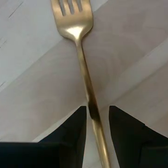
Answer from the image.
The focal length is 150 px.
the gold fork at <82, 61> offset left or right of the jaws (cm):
left by 1.0
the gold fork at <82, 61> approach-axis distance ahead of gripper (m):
0.012
